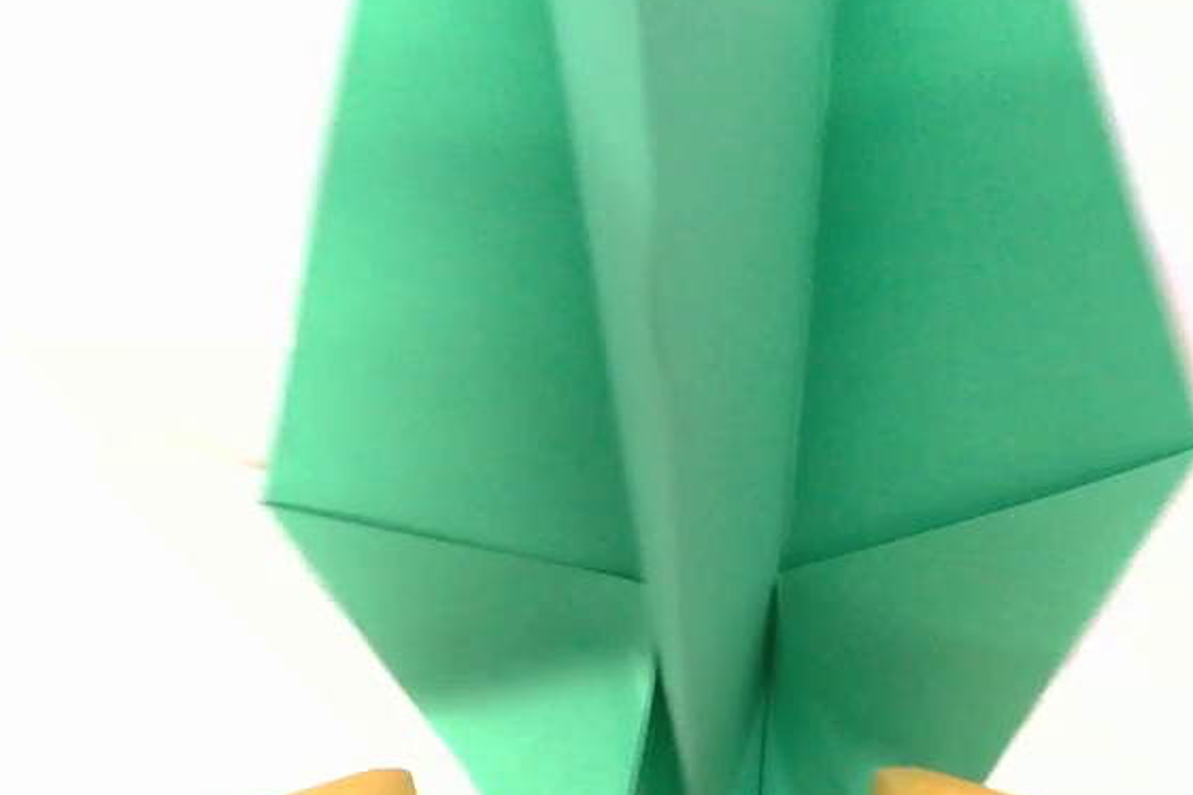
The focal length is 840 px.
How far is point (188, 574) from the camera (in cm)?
13.0
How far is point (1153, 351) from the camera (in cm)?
11.1
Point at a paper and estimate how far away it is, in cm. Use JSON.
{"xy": [736, 424], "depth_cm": 10.1}
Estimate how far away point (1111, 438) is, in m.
0.113
